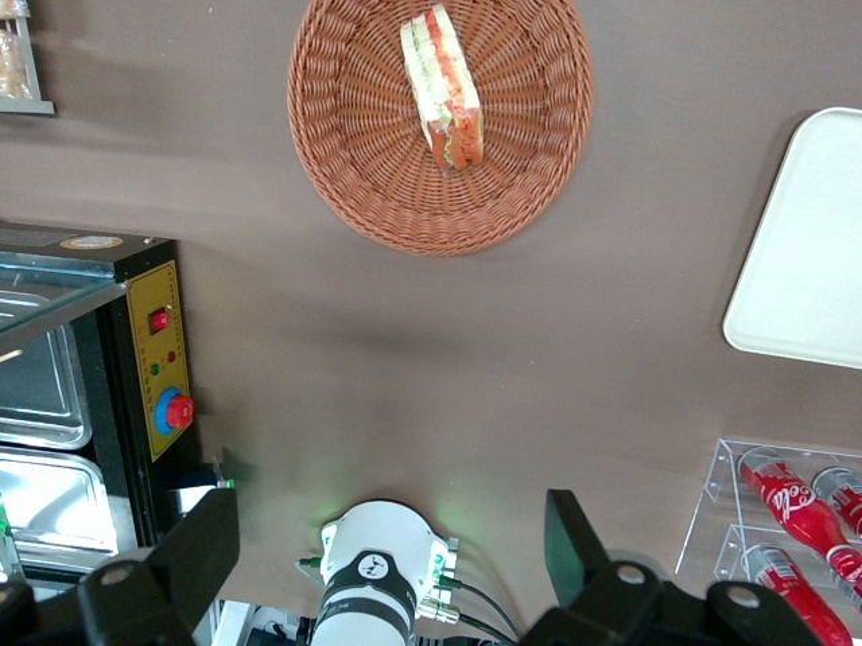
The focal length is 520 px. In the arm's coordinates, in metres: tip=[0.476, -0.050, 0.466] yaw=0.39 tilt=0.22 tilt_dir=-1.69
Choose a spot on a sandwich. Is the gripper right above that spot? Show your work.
Sandwich: pixel (441, 84)
Where the gripper would land: (462, 244)
Error right in the image: about -0.018 m
Error up in the image: about 0.148 m
Image right, in the arm's axes = (cos(yaw), sin(yaw)) = (cos(0.39), sin(0.39)) = (0.925, 0.380)
Image up, in the arm's axes = (-sin(yaw), cos(yaw)) = (-0.380, 0.925)
Move = error right * image right + error up * image up = -0.018 * (0.925, 0.380) + 0.148 * (-0.380, 0.925) = (-0.073, 0.130) m
New position = tip + move = (0.476, -0.050) + (-0.073, 0.130) = (0.403, 0.080) m
Length of the move = sqrt((-0.073)^2 + 0.130^2) = 0.149 m
Lined up (within 0.02 m)? 0.149 >= 0.02, so no
